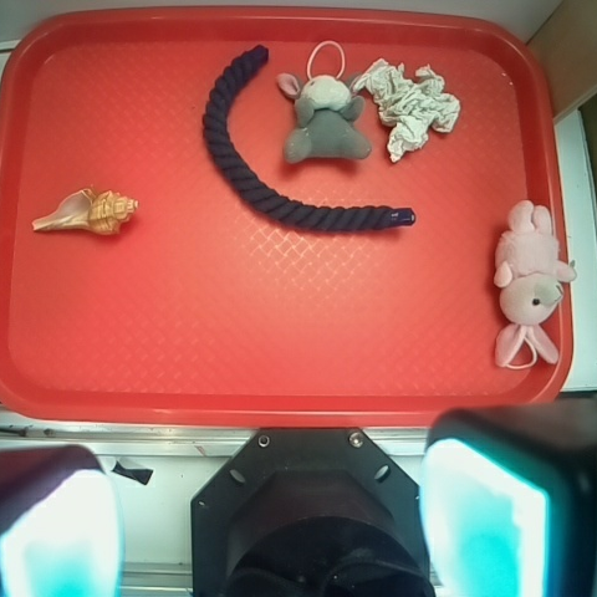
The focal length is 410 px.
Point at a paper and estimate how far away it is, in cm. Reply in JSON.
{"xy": [409, 105], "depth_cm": 28.6}
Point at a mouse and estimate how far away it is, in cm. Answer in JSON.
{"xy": [322, 122], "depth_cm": 27.0}
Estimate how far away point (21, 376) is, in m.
0.273
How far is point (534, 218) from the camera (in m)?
0.267
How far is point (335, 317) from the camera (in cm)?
28.5
